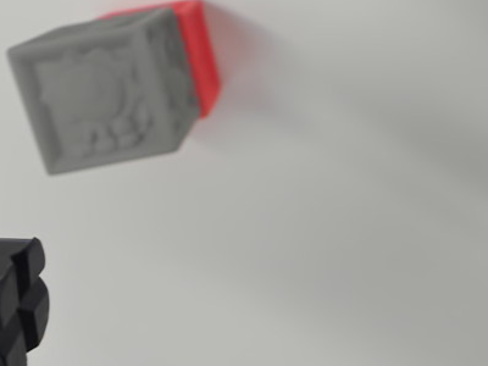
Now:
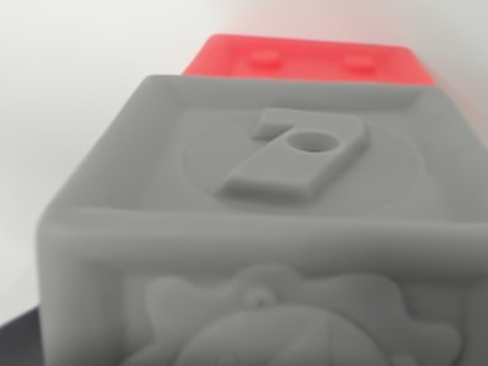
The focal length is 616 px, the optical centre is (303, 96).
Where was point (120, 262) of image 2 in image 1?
[38, 65]
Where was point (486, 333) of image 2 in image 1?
[153, 65]
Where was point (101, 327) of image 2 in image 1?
[40, 88]
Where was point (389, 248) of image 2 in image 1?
[112, 44]
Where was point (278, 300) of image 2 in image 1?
[86, 67]
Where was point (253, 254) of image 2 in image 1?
[74, 54]
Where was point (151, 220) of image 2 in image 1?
[45, 53]
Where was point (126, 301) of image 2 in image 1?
[44, 78]
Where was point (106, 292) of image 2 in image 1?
[38, 76]
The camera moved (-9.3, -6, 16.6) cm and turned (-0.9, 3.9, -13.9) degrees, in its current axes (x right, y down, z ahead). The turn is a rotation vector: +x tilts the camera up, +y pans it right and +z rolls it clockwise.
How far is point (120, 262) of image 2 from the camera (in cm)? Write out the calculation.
Match in image 1: (38, 65)
Lens distortion: small
Without the rotation = (38, 65) rotated by (0.9, -3.9, 13.9) degrees = (4, -16)
Parallax in y = -16 − 262 = -278 px
Pixels from centre = -16 − 96 = -112 px
Depth = (focal length × move down − pixels from centre × move ahead) / parallax = (616 × (-6) − (-112) × 16.6) / (-278) = (-3696 − (-1859.2)) / (-278) = -1836.8 / (-278) = 6.6 cm
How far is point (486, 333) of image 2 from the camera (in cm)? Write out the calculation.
Match in image 1: (153, 65)
Lens distortion: small
Without the rotation = (153, 65) rotated by (0.9, -3.9, 13.9) degrees = (121, 14)
Parallax in x = 121 − 486 = -365 px
Pixels from centre = 121 − 303 = -182 px
Depth = (focal length × move right − pixels from centre × move ahead) / parallax = (616 × (-9.3) − (-182) × 16.6) / (-365) = (-5728.8 − (-3021.2)) / (-365) = -2707.6 / (-365) = 7.4 cm
